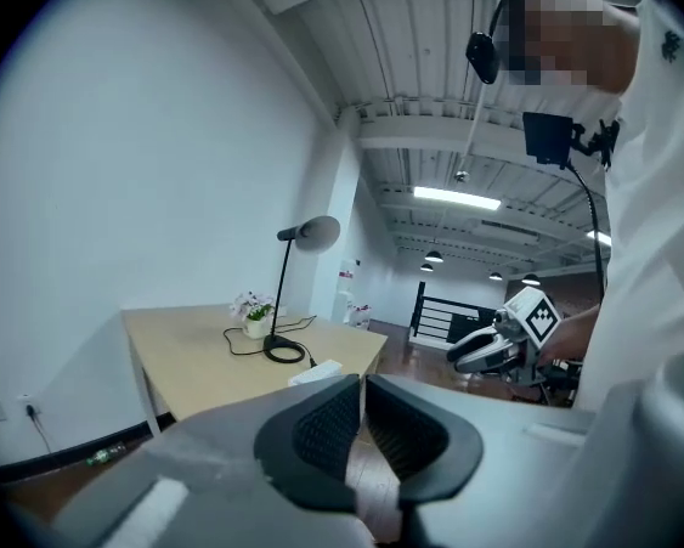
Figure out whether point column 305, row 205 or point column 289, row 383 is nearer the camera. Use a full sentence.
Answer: Of point column 289, row 383 and point column 305, row 205, the camera is closer to point column 289, row 383.
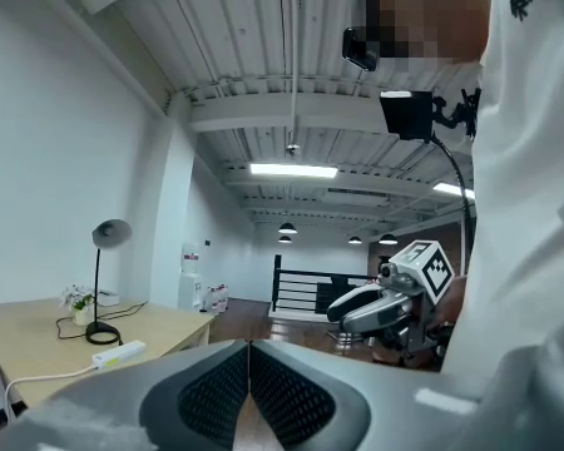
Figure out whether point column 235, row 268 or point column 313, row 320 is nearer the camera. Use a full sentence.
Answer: Of point column 313, row 320 and point column 235, row 268, the camera is closer to point column 313, row 320.
